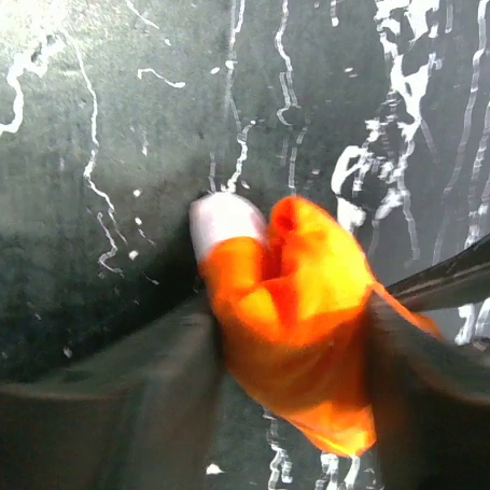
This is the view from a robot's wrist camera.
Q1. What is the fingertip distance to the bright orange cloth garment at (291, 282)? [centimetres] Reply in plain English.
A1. Close to 3.6 cm.

